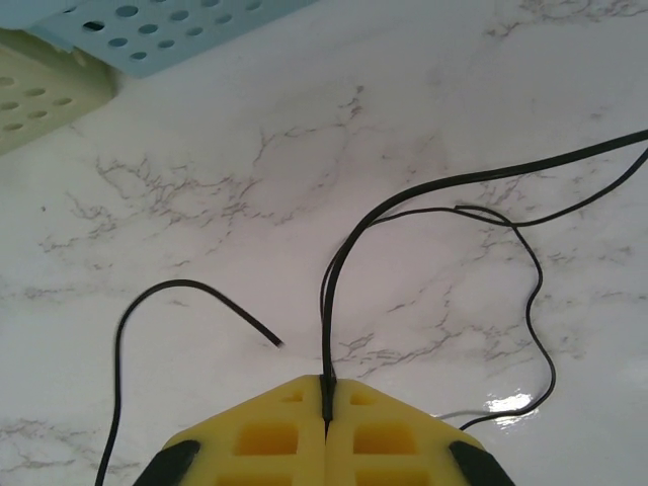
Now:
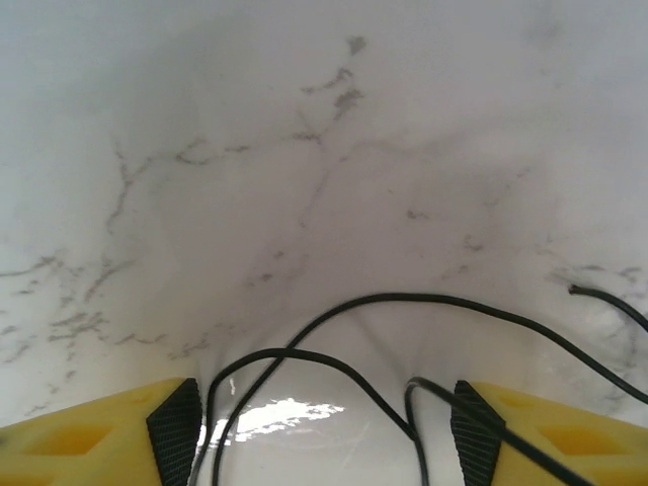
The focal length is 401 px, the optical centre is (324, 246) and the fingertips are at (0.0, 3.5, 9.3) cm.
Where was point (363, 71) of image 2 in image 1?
[363, 99]
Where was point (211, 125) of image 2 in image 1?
[300, 121]
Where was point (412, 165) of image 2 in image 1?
[383, 136]
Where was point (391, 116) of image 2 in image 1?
[374, 116]
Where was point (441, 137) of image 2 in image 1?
[395, 124]
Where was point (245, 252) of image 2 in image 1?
[312, 174]
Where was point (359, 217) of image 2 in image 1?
[361, 158]
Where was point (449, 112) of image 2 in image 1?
[398, 114]
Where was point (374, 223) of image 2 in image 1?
[367, 161]
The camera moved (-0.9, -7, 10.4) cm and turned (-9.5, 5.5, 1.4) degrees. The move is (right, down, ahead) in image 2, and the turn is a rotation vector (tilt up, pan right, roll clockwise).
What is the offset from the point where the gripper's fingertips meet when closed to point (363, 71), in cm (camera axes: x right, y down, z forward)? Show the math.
Same point in image 1: (363, 99)
Lens distortion: small
Corrected for the turn = (363, 99) rotated by (9.5, -5.5, -1.4) degrees = (321, 18)
Parallax in y = 18 - 71 = -53 px
Pixels from centre = 18 - 246 = -228 px
Depth = (focal length · move down - pixels from centre · move ahead) / parallax = (401 · (-7) - (-228) · 10.4) / (-53) = (-2807 - (-2371.2)) / (-53) = -435.8 / (-53) = 8.2 cm
Right of the camera = (x - centre x) · depth / focal length = (363 - 324) · 8.2 / 401 = 0.8 cm
Down from the camera = (y - centre y) · depth / focal length = (71 - 246) · 8.2 / 401 = -3.6 cm
From the fingertips = (right, down, depth) - fingertips = (0.8, -3.6, 8.2) - (0.0, 3.5, 9.3) = (0.8, -7.1, -1.1) cm
Is that point where the fingertips would close? no
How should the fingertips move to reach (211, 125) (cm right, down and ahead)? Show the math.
Same point in image 1: (300, 121)
Lens distortion: small
Corrected for the turn = (300, 121) rotated by (9.5, -5.5, -1.4) degrees = (254, 43)
Parallax in y = 43 - 125 = -82 px
Pixels from centre = 43 - 246 = -203 px
Depth = (focal length · move down - pixels from centre · move ahead) / parallax = (401 · (-7) - (-203) · 10.4) / (-82) = (-2807 - (-2111.2)) / (-82) = -695.8 / (-82) = 8.5 cm
Right of the camera = (x - centre x) · depth / focal length = (211 - 324) · 8.5 / 401 = -2.4 cm
Down from the camera = (y - centre y) · depth / focal length = (125 - 246) · 8.5 / 401 = -2.6 cm
From the fingertips = (right, down, depth) - fingertips = (-2.4, -2.6, 8.5) - (0.0, 3.5, 9.3) = (-2.4, -6.1, -0.8) cm
Is that point where the fingertips would close? no
